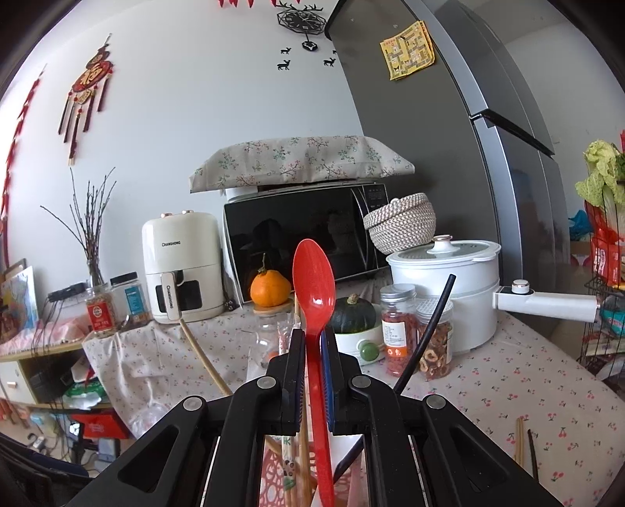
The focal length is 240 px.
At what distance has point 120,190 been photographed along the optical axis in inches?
26.13

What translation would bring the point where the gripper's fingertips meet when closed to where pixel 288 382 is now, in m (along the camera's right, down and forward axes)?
(-0.010, 0.001, -0.052)

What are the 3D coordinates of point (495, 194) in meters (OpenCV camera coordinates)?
(0.463, -0.206, 0.465)

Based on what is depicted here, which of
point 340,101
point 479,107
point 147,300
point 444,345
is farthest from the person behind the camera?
point 340,101

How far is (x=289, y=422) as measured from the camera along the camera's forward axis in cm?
6.1

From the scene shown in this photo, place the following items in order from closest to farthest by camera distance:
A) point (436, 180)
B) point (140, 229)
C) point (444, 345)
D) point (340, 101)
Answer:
point (444, 345), point (436, 180), point (140, 229), point (340, 101)

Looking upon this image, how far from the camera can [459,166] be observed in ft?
1.791

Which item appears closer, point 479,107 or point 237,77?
point 479,107

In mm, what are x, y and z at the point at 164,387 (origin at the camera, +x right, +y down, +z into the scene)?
(-403, 302, 504)

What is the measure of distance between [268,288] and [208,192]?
1.892 feet

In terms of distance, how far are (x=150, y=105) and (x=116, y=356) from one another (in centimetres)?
98.7

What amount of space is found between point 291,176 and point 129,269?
2.270 ft

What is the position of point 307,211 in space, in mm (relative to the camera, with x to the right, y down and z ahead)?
(-17, -157, 582)

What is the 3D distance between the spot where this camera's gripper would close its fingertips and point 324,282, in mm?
37

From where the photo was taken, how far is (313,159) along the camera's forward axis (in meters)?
0.555

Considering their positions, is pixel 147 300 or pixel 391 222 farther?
pixel 147 300

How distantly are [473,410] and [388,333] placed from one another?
17.7 centimetres

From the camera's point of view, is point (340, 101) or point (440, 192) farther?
point (340, 101)

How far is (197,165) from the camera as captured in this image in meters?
0.768

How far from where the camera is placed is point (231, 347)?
585mm

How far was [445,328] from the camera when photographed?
1.009ft

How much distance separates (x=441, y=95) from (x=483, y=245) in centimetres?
49.2

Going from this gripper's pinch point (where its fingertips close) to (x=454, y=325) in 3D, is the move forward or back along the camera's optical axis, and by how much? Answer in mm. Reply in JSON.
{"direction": "forward", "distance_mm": 207}

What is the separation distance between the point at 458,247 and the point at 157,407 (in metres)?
0.796

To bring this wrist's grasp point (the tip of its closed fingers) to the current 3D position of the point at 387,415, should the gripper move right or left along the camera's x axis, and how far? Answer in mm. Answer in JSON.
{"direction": "right", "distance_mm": 19}

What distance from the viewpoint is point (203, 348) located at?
558 millimetres

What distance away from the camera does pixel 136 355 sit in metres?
0.481
